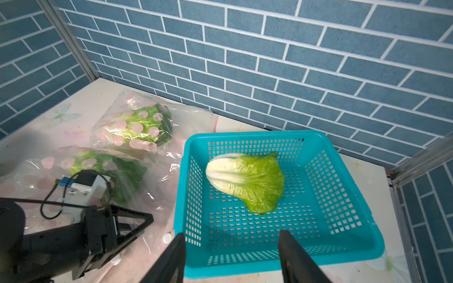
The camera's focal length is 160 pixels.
How distant is the teal basket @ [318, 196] from the gripper fingertips? Answer: Around 15.0 inches
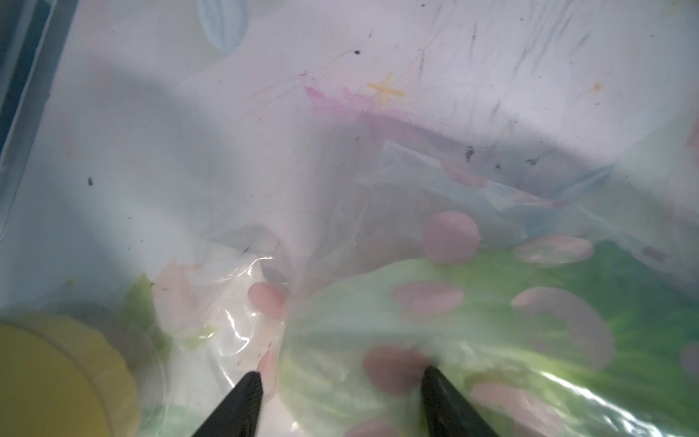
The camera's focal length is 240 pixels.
How distant is the yellow ribbed cup @ [56, 378] from the gripper fingertips? Answer: Around 4.8 inches
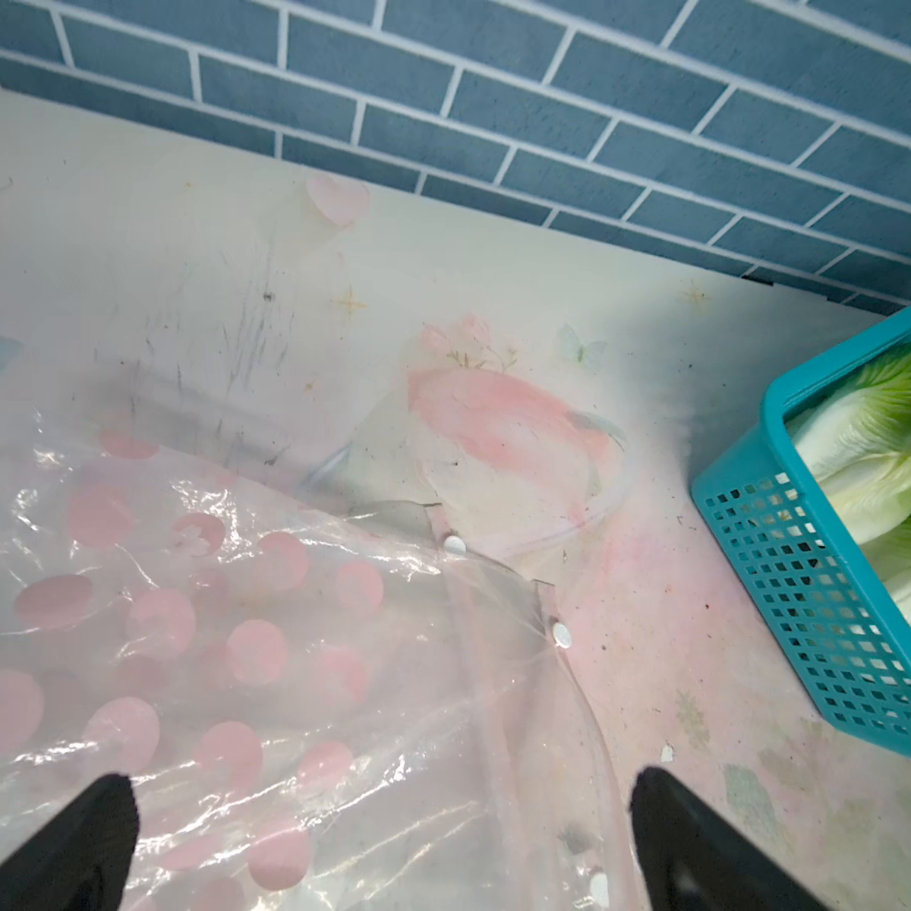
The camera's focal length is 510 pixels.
How distant is the teal basket @ [811, 600] from the gripper fingertips? Answer: Around 14.5 inches
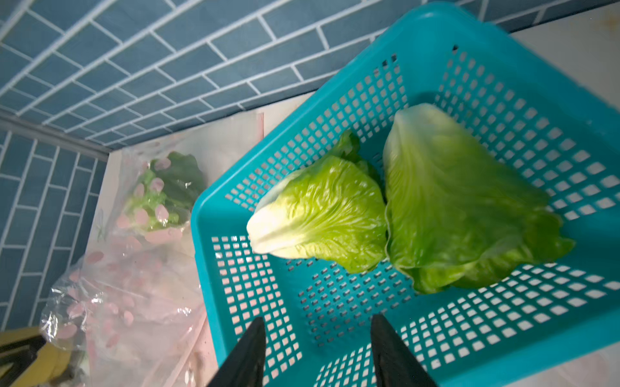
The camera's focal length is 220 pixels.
How distant is the teal basket @ [207, 284] from the gripper fingertips? Answer: Around 7.8 inches
